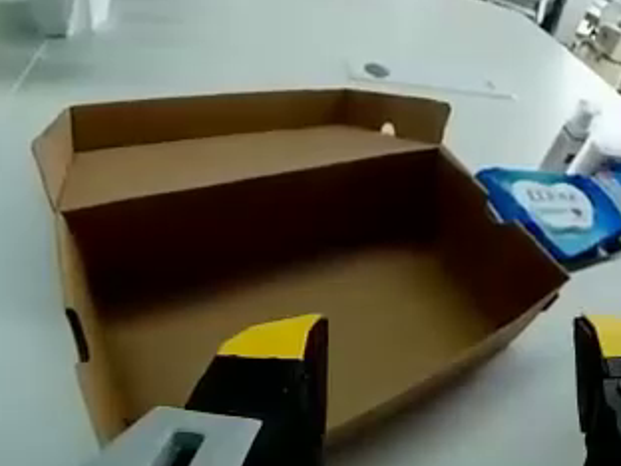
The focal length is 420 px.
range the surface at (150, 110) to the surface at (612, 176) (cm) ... 53.1
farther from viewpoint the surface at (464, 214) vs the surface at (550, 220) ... surface at (550, 220)
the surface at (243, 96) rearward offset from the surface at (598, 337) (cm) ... 30.3
